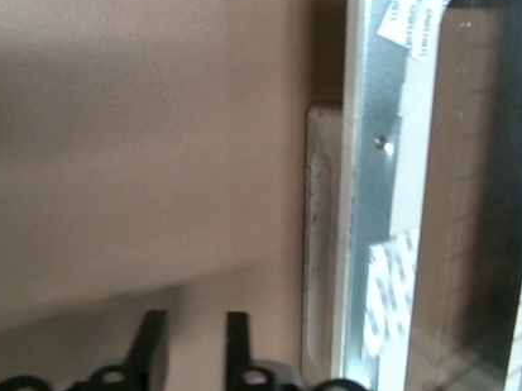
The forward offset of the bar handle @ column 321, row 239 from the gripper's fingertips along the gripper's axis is 0.05 metres.
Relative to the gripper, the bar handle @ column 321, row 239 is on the right.
